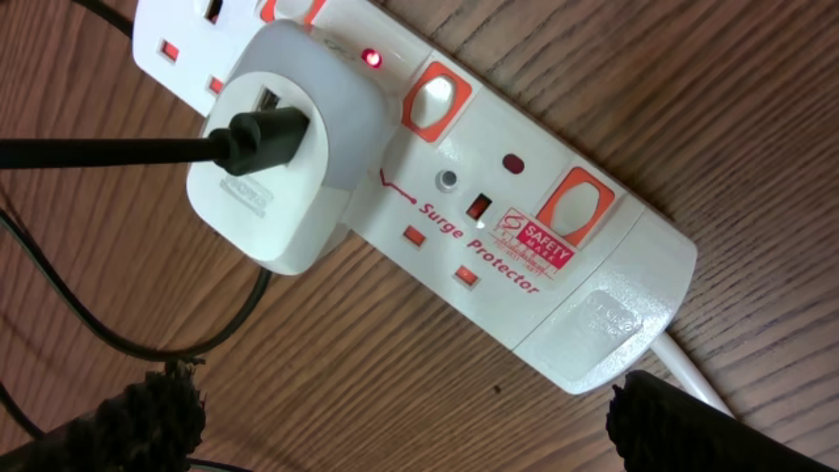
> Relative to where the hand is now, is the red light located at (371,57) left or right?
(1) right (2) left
(2) left
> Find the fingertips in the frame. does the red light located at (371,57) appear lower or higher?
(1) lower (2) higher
(2) higher
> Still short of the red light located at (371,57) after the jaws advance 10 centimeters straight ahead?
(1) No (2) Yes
(1) No
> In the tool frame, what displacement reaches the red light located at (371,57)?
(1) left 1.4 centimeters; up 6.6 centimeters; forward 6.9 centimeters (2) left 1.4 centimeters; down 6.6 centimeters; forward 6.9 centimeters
(1) left 1.4 centimeters; up 6.6 centimeters; forward 6.9 centimeters
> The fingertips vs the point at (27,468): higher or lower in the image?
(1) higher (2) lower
(1) higher
